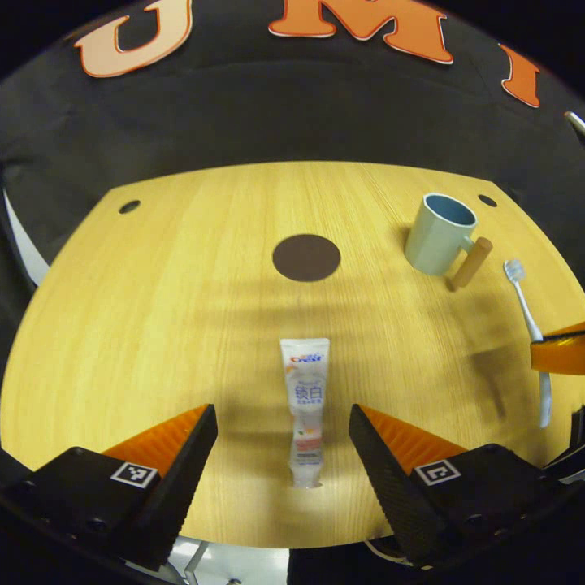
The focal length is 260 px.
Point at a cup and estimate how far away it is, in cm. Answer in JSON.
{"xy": [444, 222], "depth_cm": 22.4}
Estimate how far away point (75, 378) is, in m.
0.229
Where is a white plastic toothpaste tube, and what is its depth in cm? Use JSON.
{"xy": [307, 456], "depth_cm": 17.5}
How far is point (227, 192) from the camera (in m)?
0.436
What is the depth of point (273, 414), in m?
0.209
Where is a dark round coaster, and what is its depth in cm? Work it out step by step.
Location: (307, 257)
Edge pixels: (272, 257), (340, 257)
Size in pixels = 340 - 272 = 68 px
True size: about 8.5 cm
Depth = focal length * true size / size in pixels = 260 * 8.5 / 68 = 32.5 cm
